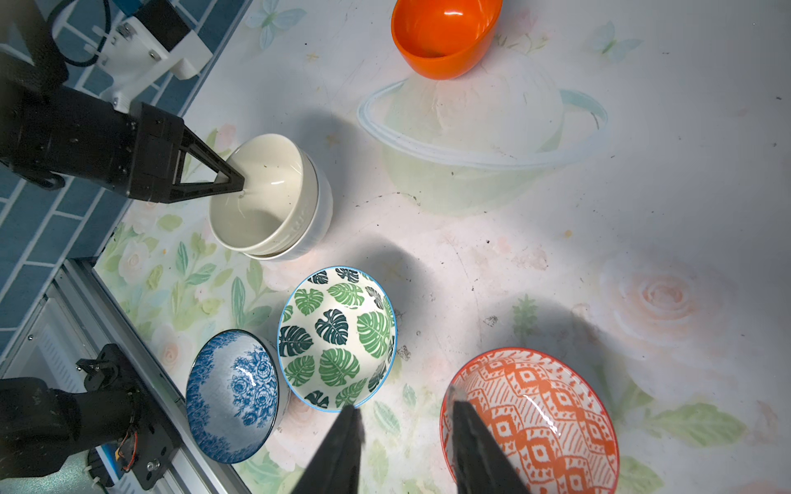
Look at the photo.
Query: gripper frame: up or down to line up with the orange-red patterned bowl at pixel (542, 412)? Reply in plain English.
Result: Move down.
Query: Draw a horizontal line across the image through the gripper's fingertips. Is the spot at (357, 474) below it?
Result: Yes.
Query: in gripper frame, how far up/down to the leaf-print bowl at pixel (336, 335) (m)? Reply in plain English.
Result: You'd move 0.120 m down.
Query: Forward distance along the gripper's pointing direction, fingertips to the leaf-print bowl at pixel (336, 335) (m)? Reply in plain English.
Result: I'd say 0.170 m.
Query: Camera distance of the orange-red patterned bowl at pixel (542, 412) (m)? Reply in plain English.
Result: Depth: 0.236 m.
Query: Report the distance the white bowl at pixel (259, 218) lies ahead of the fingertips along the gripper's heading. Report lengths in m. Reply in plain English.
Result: Looks like 0.227 m.
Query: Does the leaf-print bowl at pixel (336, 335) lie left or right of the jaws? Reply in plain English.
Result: Left, no doubt.
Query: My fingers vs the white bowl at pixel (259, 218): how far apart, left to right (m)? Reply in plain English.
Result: Something like 0.156 m left.
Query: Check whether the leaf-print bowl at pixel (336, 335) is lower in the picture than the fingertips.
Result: No.
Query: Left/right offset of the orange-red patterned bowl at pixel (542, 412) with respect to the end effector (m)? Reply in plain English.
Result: Roughly 0.121 m right.
